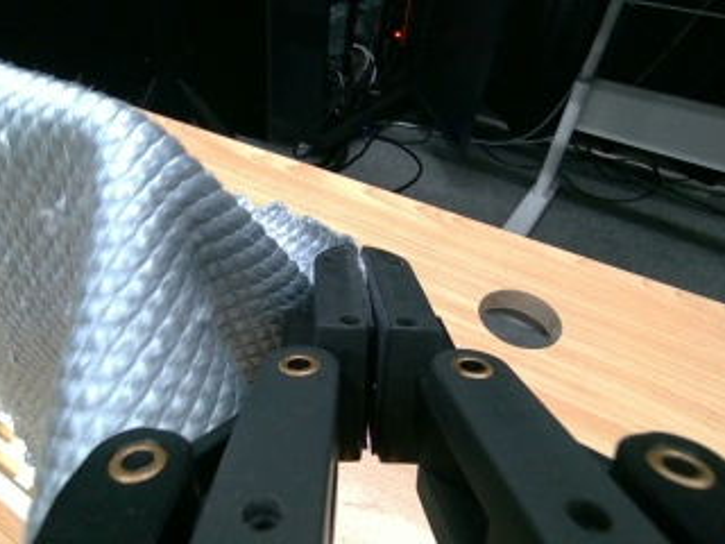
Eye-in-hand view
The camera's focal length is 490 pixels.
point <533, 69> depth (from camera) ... 171 cm
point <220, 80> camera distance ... 150 cm
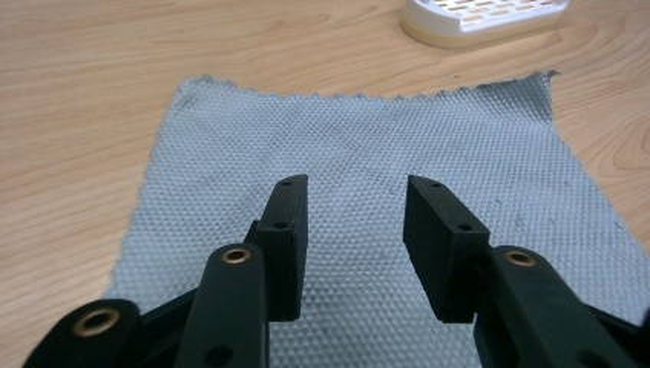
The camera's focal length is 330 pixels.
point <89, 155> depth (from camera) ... 18 cm
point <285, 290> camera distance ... 8 cm
